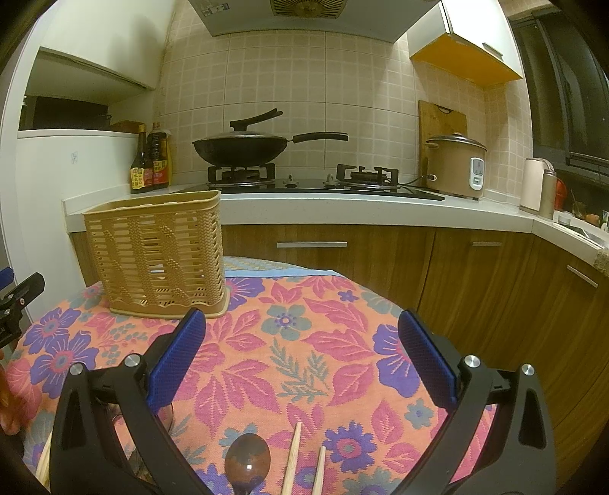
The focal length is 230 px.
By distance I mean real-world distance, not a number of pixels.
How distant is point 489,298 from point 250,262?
0.762 metres

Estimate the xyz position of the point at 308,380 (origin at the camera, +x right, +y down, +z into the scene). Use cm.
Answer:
(0.4, 12.2, 19.0)

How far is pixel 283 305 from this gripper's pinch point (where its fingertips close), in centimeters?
18.0

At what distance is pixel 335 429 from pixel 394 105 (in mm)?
1180

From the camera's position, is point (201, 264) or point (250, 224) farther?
point (250, 224)

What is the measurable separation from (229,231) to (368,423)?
413 millimetres

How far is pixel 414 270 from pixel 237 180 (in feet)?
1.832

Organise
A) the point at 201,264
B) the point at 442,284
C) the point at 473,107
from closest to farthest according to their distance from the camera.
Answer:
the point at 201,264, the point at 442,284, the point at 473,107

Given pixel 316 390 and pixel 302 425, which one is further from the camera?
pixel 316 390

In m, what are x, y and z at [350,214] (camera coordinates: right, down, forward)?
(0.093, -0.065, 0.455)

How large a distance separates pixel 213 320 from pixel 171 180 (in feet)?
3.020

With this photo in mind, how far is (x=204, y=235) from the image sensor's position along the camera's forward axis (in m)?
0.232

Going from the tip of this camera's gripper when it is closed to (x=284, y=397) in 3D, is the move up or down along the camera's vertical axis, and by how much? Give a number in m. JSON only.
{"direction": "down", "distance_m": 0.093}

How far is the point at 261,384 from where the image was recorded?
0.605 feet

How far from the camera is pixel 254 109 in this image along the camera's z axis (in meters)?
0.880

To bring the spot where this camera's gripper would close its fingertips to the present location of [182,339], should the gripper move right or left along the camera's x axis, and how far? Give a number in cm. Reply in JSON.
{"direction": "left", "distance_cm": 5.1}

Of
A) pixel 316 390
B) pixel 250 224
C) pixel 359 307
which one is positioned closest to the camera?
pixel 316 390

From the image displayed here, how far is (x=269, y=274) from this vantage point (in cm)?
37.8

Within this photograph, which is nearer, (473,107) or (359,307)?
(359,307)

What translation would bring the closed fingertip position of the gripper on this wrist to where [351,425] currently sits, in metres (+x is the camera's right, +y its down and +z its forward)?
(0.037, 0.105, 0.015)

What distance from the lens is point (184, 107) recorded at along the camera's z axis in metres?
0.838

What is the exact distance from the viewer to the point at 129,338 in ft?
0.680

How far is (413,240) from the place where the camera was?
500mm

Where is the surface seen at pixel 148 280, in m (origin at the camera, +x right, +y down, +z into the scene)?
(-0.185, 0.039, 0.233)

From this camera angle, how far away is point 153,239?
0.217m

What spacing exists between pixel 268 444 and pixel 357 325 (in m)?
0.173

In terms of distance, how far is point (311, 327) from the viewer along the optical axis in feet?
0.862
